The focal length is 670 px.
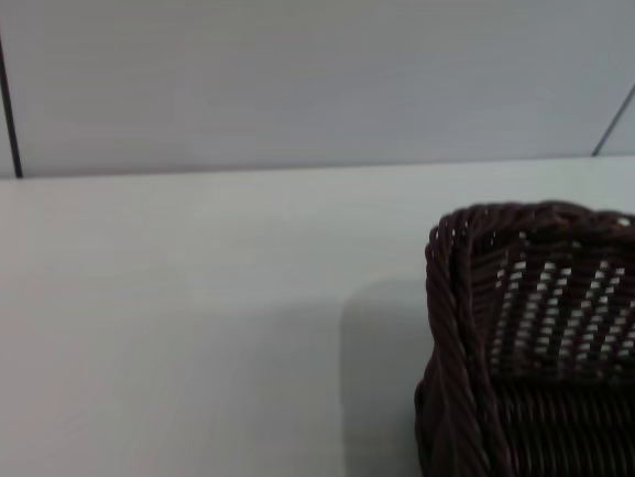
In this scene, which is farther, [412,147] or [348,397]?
[412,147]

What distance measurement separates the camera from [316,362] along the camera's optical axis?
1.176 feet

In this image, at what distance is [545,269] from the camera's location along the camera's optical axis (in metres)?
0.318

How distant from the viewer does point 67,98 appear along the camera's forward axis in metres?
0.388

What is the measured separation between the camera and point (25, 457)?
30.1cm

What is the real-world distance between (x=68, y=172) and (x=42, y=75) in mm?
74

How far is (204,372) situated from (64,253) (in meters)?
0.113

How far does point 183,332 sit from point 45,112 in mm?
152

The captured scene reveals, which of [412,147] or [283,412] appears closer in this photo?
[283,412]

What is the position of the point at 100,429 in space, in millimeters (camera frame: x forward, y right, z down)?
(315, -101, 89)

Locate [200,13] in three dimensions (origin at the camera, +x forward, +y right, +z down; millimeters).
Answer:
(367, -63, -121)

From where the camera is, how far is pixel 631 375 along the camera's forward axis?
1.175ft

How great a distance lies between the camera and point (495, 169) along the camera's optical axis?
1.637ft

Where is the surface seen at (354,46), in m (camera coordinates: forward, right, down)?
(0.404, 0.022, -0.115)

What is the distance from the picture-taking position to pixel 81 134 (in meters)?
0.409

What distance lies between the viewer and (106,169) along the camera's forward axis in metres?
0.434

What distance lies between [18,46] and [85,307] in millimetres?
142

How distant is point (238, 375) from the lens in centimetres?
34.6

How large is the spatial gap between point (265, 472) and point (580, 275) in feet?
0.575

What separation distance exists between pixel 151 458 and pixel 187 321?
8.0 centimetres
